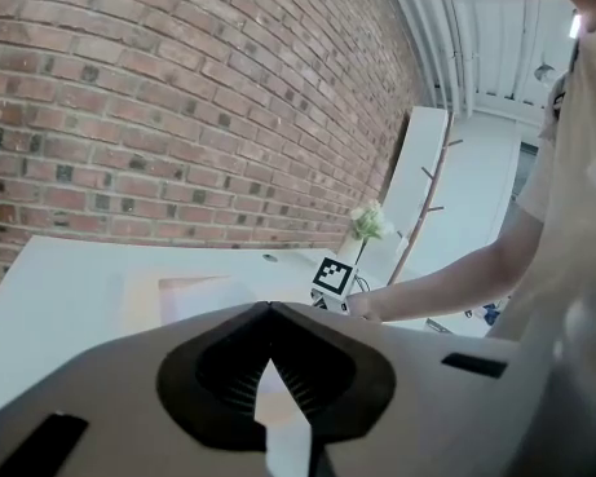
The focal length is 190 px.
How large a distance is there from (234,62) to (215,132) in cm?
21.3

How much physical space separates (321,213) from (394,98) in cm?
101.0

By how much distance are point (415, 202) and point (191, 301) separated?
4.827ft

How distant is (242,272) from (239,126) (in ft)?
1.449

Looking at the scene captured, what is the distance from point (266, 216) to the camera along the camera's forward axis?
2.471 ft

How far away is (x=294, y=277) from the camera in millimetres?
675

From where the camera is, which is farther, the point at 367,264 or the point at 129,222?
the point at 367,264

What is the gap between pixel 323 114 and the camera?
0.715 metres

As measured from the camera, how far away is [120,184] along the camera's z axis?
0.350 meters

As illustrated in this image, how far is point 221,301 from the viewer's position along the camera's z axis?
41.5cm

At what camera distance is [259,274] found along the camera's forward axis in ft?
1.956

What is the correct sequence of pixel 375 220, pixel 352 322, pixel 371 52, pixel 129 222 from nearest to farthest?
pixel 352 322
pixel 129 222
pixel 375 220
pixel 371 52

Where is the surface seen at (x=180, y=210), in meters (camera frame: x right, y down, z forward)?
(-0.338, -0.075, 0.496)

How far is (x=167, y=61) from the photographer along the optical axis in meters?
0.281

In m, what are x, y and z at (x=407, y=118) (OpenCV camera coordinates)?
(0.965, -0.974, 1.376)

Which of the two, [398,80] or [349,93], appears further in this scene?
[398,80]

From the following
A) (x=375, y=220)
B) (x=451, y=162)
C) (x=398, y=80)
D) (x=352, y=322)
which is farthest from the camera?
(x=451, y=162)

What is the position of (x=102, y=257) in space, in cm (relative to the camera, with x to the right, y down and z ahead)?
(-45.5, 6.5, 33.4)

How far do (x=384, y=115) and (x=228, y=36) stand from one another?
1084 millimetres

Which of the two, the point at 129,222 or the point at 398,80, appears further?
the point at 398,80

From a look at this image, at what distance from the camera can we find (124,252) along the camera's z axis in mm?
394

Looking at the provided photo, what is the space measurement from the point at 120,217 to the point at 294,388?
0.551 meters

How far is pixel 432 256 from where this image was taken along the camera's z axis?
5.987ft
